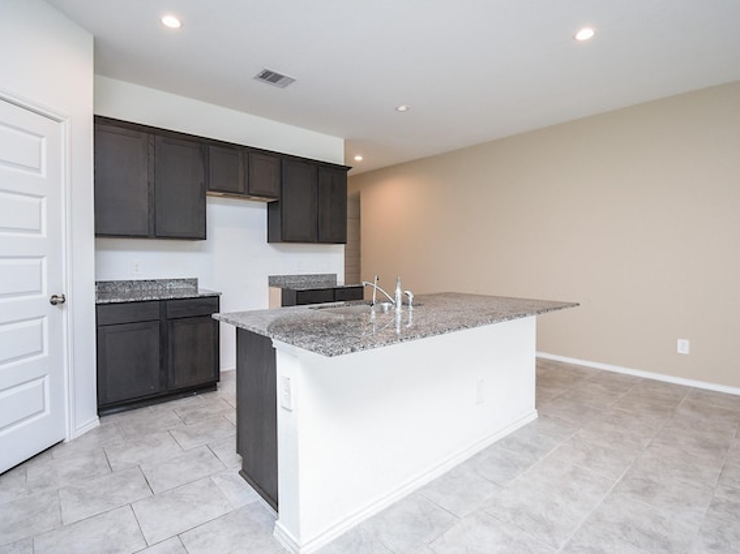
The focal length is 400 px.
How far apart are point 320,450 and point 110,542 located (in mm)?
935

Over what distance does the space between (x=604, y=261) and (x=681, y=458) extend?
7.51ft

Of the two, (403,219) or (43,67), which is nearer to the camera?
(43,67)

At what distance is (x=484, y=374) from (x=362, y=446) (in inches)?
40.9

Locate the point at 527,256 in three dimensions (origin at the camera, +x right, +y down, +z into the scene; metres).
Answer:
(1.91, -0.25, 4.82)

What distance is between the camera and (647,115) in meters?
3.79

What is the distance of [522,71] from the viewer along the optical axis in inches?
126

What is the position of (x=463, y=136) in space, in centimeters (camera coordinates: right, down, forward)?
(116, -173, 494)

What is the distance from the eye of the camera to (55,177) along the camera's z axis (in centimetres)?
255

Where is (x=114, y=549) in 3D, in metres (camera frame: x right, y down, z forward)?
(-1.02, 1.09, 1.66)

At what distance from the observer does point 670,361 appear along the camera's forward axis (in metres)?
3.76

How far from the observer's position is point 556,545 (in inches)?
64.6

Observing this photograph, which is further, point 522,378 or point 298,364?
point 522,378

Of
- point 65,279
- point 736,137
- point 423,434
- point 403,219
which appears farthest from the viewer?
point 403,219

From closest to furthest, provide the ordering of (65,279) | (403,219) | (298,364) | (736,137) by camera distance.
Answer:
(298,364)
(65,279)
(736,137)
(403,219)

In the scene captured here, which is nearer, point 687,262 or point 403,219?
point 687,262

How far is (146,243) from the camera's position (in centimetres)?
366

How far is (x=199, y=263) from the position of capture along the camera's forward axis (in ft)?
13.2

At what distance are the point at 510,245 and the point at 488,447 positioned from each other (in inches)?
120

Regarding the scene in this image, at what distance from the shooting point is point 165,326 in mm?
3281

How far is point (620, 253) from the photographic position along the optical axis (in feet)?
13.3

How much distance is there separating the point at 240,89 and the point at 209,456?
118 inches

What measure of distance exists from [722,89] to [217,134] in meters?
4.62
